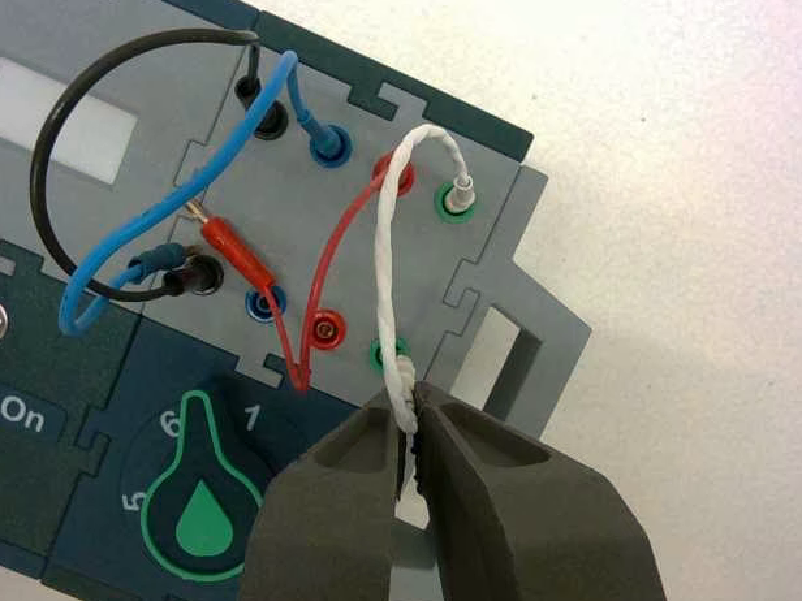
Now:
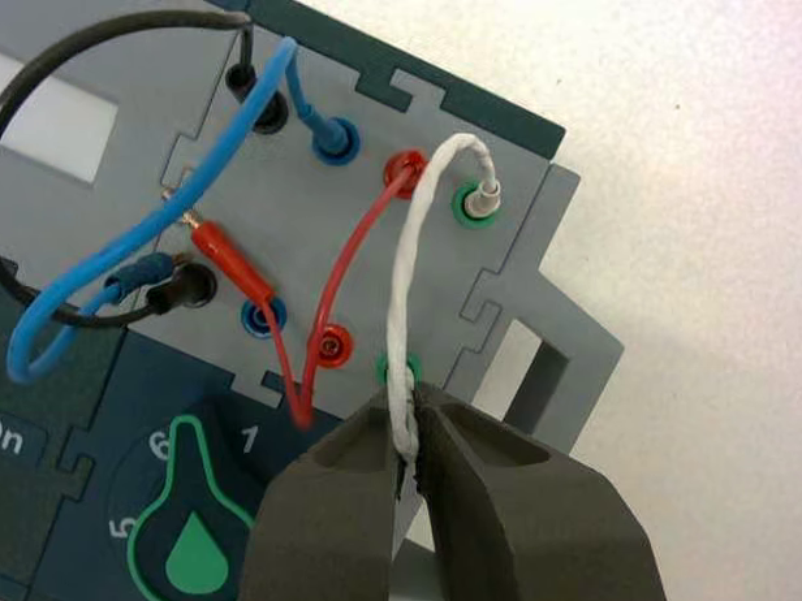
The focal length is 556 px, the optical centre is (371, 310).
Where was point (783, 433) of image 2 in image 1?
[752, 423]
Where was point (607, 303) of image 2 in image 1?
[584, 301]
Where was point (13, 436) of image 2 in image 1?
[35, 415]
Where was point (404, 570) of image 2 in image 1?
[402, 544]
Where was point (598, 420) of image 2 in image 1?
[578, 411]
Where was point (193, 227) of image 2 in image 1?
[203, 221]
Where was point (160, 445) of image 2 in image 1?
[170, 423]
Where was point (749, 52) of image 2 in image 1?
[706, 70]
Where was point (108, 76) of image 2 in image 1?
[130, 90]
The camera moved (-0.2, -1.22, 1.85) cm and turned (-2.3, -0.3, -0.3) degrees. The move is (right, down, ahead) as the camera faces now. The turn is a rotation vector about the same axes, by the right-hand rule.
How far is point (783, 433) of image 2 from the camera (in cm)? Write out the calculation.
In image 1: (752, 423)
Lens distortion: small
Corrected for the turn = (752, 423) rotated by (2.3, 0.3, 0.3) degrees = (753, 402)
Parallax in y = 402 - 433 = -31 px
Pixels from centre = 402 - 310 = 92 px
Depth = (focal length × move down - pixels from centre × move ahead) / parallax = (556 × (-1.22) - 92 × 1.85) / (-31) = (-678.32 - 170.2) / (-31) = -848.52 / (-31) = 27.4 cm
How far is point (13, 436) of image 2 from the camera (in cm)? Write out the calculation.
In image 1: (35, 415)
Lens distortion: small
Corrected for the turn = (35, 415) rotated by (2.3, 0.3, 0.3) degrees = (41, 390)
Parallax in y = 390 - 436 = -46 px
Pixels from centre = 390 - 310 = 80 px
Depth = (focal length × move down - pixels from centre × move ahead) / parallax = (556 × (-1.22) - 80 × 1.85) / (-46) = (-678.32 - 148) / (-46) = -826.32 / (-46) = 18.0 cm
